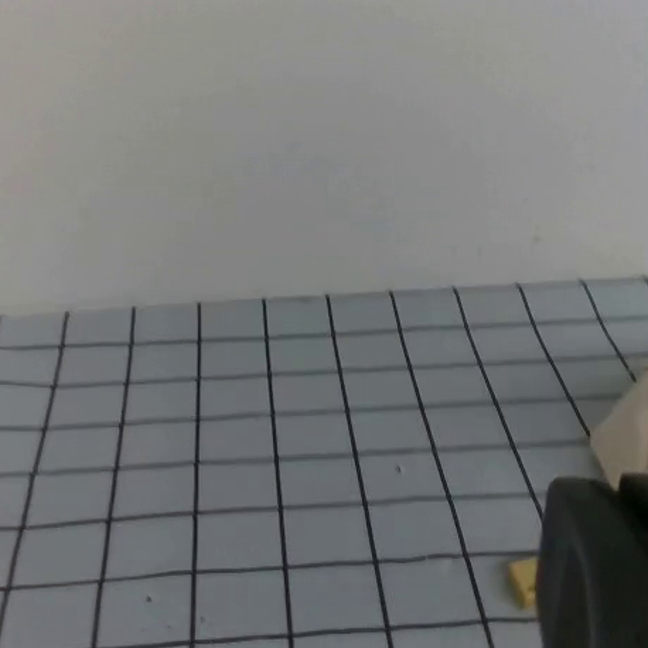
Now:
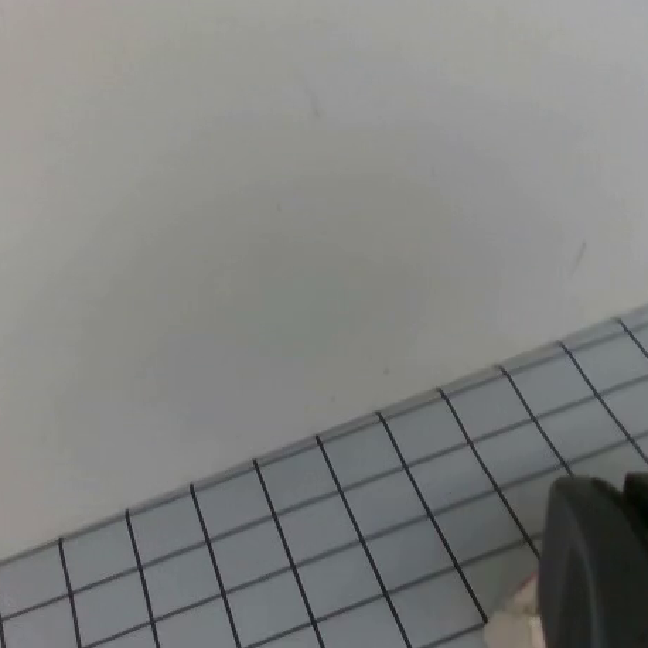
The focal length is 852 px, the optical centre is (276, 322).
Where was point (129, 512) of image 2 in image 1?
[265, 301]
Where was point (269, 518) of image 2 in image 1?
[394, 331]
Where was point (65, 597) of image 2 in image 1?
[194, 342]
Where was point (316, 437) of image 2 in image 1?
[452, 288]
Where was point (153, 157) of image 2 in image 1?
out of view
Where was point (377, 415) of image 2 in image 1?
[515, 284]
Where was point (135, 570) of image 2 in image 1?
[261, 339]
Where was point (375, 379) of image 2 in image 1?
[524, 240]
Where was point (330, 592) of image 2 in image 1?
[442, 391]
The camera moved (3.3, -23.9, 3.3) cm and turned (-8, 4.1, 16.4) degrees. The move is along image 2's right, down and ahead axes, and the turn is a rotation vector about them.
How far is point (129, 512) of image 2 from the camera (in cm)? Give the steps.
In image 1: (265, 301)
Lens distortion: small
Corrected for the turn = (265, 301) rotated by (8, -4.1, -16.4) degrees = (181, 195)
Parallax in y = 195 - 512 = -317 px
Pixels from centre = 195 - 322 = -127 px
Depth = (focal length * move down - pixels from centre * move ahead) / parallax = (852 * (-23.9) - (-127) * 3.3) / (-317) = (-20362.8 - (-419.1)) / (-317) = -19943.7 / (-317) = 62.9 cm
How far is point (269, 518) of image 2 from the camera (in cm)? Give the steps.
In image 1: (394, 331)
Lens distortion: small
Corrected for the turn = (394, 331) rotated by (8, -4.1, -16.4) degrees = (315, 188)
Parallax in y = 188 - 518 = -330 px
Pixels from centre = 188 - 322 = -134 px
Depth = (focal length * move down - pixels from centre * move ahead) / parallax = (852 * (-23.9) - (-134) * 3.3) / (-330) = (-20362.8 - (-442.2)) / (-330) = -19920.6 / (-330) = 60.4 cm
